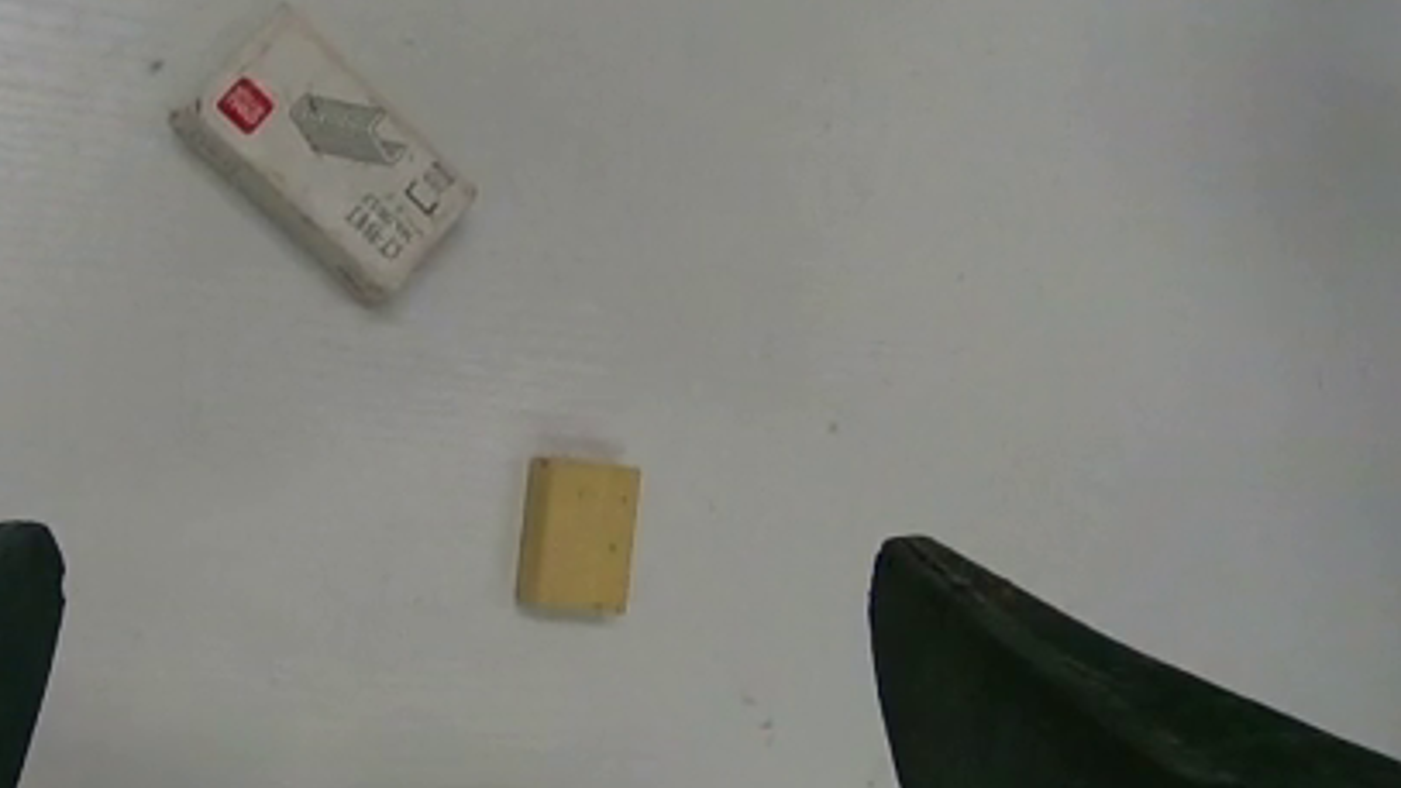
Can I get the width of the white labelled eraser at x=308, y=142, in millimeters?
31 mm
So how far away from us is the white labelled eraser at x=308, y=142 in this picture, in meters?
0.260 m
